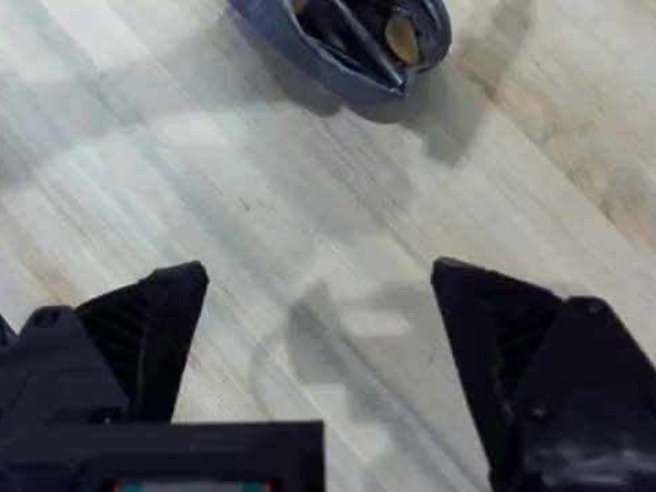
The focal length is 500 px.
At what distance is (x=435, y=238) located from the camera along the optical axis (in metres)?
0.419

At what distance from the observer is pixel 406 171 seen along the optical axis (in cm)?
42.2

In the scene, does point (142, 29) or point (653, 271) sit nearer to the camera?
point (653, 271)

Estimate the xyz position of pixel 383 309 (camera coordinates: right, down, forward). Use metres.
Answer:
(0.046, 0.053, 0.422)

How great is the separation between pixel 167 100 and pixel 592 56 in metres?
0.361

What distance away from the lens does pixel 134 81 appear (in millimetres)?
447

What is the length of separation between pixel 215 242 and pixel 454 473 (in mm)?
279

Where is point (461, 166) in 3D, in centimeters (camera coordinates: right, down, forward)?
(11.0, -6.7, 41.7)

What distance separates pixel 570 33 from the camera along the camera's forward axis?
1.345 ft

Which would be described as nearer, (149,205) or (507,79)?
(507,79)

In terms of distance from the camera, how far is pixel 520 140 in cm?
41.3

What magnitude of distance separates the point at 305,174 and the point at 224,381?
19.4 cm

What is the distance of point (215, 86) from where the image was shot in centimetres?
43.9

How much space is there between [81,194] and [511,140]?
1.247ft

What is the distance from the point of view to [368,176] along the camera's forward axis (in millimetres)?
425

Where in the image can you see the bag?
(343, 62)

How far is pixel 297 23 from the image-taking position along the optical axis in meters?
0.384

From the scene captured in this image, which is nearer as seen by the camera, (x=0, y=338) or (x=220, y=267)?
(x=220, y=267)
